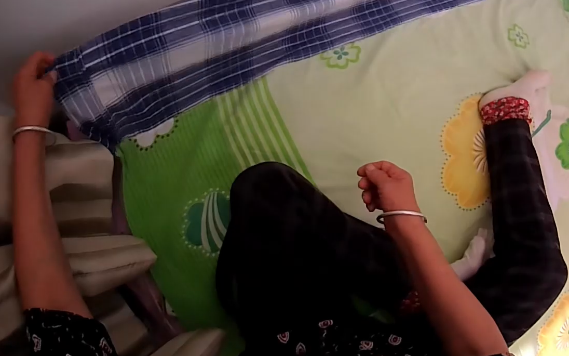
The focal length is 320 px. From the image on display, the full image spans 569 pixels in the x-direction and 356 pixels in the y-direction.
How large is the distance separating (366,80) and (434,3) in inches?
10.88

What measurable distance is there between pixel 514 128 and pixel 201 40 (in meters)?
0.600

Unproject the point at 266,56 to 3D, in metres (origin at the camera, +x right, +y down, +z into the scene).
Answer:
(-0.042, -0.230, 0.592)

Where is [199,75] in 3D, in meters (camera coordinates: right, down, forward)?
(-0.156, -0.173, 0.533)

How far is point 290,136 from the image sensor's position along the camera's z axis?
1.903 ft

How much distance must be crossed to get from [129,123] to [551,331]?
1023mm

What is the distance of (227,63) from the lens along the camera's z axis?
555 mm

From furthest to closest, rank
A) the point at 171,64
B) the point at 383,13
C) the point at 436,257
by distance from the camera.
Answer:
the point at 383,13 > the point at 171,64 > the point at 436,257

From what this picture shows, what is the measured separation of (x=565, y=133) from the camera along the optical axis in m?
0.557

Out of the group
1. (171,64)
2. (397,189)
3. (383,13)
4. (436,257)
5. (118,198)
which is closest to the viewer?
(436,257)

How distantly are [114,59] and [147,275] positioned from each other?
376 mm

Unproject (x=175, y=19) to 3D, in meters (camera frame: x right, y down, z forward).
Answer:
(-0.171, -0.220, 0.409)

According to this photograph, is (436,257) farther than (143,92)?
No

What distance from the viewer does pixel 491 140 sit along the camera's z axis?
1.798 ft

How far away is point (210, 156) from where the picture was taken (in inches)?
22.77

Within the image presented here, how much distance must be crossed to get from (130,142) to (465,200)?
2.130 feet

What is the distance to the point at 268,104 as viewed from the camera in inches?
22.70

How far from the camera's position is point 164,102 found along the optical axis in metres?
0.524

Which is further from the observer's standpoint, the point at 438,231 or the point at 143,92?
the point at 438,231

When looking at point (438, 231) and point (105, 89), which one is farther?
point (438, 231)

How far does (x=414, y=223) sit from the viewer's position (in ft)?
1.239

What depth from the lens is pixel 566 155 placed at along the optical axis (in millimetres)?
556

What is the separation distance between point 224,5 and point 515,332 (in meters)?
0.703
